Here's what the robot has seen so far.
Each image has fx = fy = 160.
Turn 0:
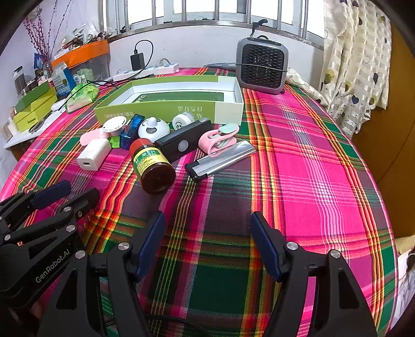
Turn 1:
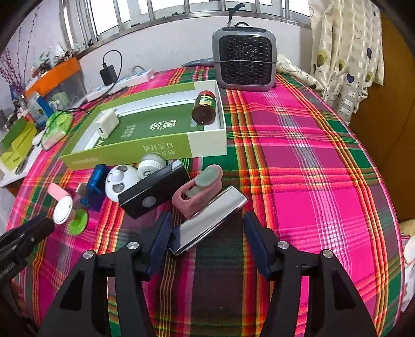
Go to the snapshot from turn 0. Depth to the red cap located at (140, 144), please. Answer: 14.0 centimetres.
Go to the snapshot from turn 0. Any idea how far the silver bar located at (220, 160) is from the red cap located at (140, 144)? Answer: 7.8 centimetres.
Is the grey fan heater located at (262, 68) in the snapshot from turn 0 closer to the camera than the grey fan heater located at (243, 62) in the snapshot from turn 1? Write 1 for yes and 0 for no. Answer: 0
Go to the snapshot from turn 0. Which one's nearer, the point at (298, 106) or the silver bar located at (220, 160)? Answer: The silver bar located at (220, 160).
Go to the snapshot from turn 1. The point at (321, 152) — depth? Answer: 16.1 centimetres.
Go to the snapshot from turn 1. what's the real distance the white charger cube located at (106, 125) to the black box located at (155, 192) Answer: 17.4 centimetres.
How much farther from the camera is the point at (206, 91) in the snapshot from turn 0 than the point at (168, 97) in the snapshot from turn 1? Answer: 4.7 centimetres.
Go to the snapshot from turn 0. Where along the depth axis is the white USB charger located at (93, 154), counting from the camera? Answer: 15.0 centimetres.
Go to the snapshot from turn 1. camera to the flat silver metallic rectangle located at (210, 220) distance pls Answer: 12.0 centimetres.
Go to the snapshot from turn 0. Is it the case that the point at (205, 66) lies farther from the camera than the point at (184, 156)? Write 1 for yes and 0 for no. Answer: 1
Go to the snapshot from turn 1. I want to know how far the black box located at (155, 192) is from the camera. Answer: 13.0 centimetres.
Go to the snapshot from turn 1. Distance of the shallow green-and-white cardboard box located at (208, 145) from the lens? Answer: 16.0 centimetres.
